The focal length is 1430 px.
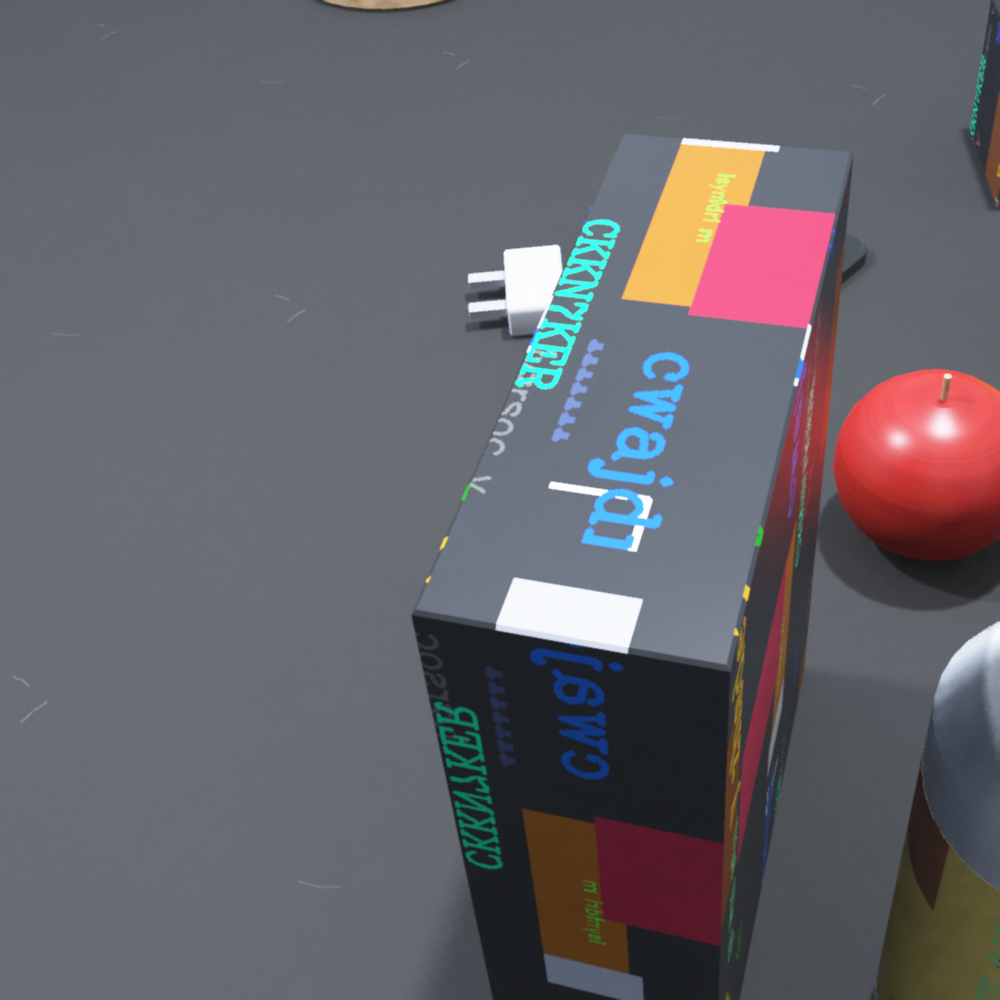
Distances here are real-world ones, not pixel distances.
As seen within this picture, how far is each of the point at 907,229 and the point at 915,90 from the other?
126 mm

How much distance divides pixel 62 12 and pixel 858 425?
645mm

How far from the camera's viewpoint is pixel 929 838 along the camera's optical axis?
325mm

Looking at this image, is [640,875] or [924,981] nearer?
[640,875]

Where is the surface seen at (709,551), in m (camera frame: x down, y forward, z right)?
(0.010, 0.266, 0.039)

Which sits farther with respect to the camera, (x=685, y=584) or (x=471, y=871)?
(x=471, y=871)

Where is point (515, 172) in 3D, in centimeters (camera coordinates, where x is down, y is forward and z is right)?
(-16.9, 74.0, 0.8)

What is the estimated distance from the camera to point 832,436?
583 millimetres

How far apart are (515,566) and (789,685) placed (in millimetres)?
187

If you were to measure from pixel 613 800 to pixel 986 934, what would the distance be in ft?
0.322

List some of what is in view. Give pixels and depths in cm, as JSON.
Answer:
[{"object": "charger", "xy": [522, 287], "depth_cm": 64.2}]

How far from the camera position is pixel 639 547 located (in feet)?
0.879

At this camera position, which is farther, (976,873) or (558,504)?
(976,873)

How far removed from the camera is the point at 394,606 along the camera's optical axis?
541 millimetres

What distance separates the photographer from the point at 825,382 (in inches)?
14.99

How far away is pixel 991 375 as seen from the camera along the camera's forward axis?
59.9 centimetres

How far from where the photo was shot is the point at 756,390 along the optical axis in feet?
0.969

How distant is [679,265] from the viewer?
327 millimetres
